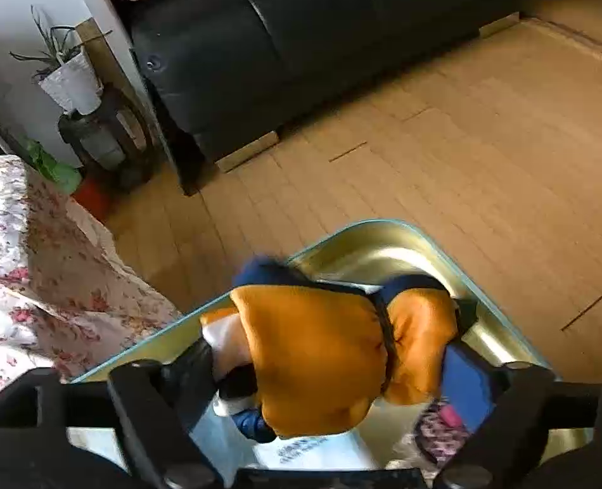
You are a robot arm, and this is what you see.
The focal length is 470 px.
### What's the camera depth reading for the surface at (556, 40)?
Estimated at 101.2 centimeters.

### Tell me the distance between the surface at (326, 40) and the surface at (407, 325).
The distance is about 92.0 centimeters.

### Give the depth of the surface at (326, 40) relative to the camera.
92.6 centimeters from the camera.

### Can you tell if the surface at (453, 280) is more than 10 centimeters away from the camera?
Yep.

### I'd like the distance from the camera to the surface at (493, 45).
107.6 centimeters or so.

